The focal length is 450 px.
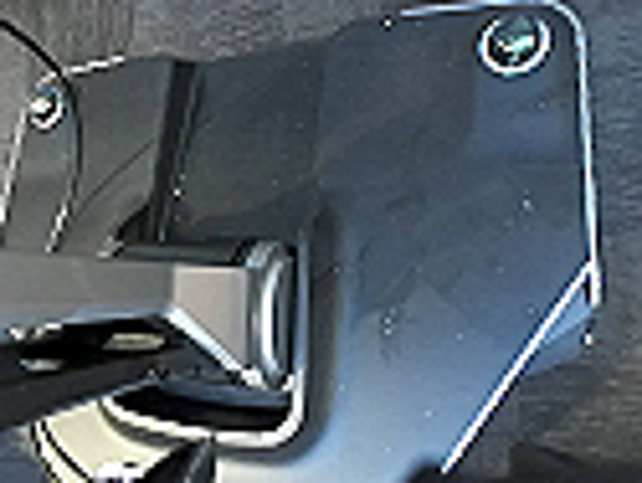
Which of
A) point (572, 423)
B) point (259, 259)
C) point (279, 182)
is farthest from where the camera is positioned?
point (572, 423)

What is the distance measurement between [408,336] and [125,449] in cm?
30.0

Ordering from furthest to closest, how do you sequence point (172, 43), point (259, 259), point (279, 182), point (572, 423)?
point (172, 43)
point (572, 423)
point (279, 182)
point (259, 259)

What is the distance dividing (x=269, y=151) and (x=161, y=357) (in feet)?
0.957

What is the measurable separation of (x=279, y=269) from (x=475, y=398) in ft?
0.612

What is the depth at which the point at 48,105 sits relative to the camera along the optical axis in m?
0.545

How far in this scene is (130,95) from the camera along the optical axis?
0.531 m

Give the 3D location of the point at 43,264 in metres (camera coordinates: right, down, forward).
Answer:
(-0.116, 0.010, 0.179)

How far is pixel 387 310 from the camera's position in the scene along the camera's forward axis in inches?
15.65

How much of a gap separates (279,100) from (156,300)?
0.340m

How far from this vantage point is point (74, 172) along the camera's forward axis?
1.694 ft

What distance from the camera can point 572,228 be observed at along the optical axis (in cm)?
37.9

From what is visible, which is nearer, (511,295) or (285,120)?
(511,295)

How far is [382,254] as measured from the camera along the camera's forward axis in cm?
41.0

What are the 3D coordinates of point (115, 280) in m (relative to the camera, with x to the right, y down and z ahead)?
(-0.103, 0.019, 0.216)

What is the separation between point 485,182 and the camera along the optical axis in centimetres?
40.2

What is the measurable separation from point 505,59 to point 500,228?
0.500ft

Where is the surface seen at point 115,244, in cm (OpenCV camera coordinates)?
(-19.8, 0.2, 41.7)

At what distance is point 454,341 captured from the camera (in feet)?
1.246

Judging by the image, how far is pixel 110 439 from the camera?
0.437m

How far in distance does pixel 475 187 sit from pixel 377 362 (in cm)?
17.4

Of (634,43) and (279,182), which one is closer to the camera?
(279,182)
